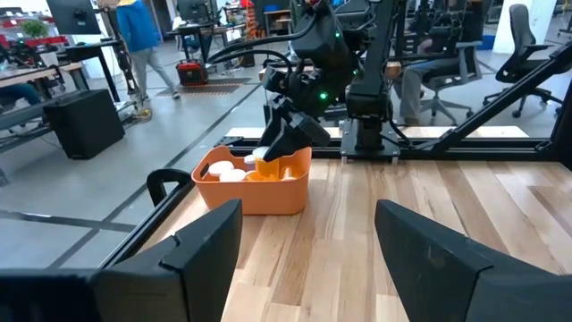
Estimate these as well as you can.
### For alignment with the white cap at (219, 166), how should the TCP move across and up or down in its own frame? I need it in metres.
The gripper should go 0.136m left and 0.130m down.

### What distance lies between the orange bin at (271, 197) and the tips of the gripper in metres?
0.364m in a straight line.

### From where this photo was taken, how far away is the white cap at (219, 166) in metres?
0.528m from the camera.

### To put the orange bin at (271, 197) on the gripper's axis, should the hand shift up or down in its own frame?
It's down.

